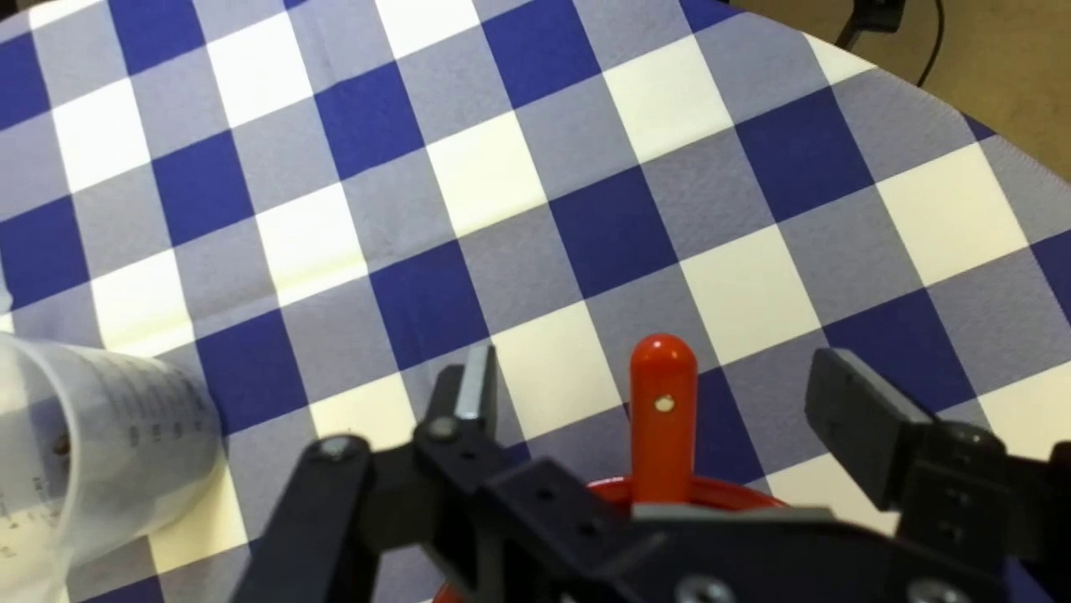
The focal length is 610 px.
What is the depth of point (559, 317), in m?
0.251
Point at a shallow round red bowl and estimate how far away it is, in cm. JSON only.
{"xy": [719, 495], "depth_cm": 18.2}
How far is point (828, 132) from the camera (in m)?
0.246
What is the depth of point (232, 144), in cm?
27.9
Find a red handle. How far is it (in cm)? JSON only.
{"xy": [663, 371], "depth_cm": 16.1}
